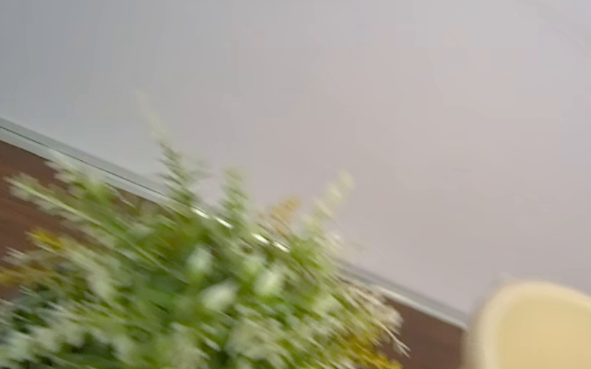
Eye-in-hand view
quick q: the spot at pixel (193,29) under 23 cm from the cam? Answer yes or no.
no
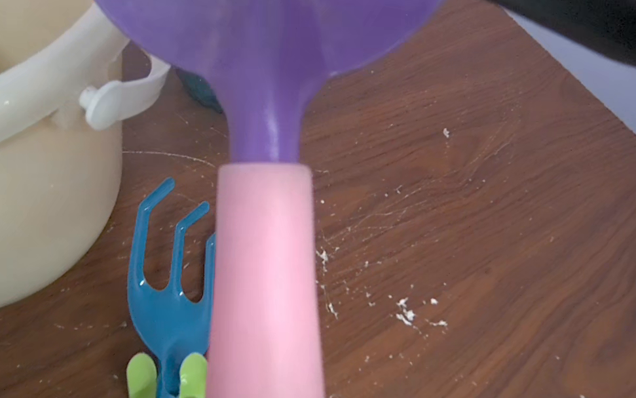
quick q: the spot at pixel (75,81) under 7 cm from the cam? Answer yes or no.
no
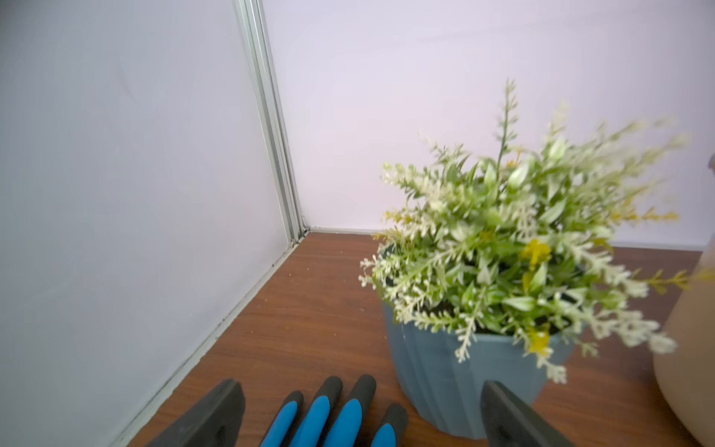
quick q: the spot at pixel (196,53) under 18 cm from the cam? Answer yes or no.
no
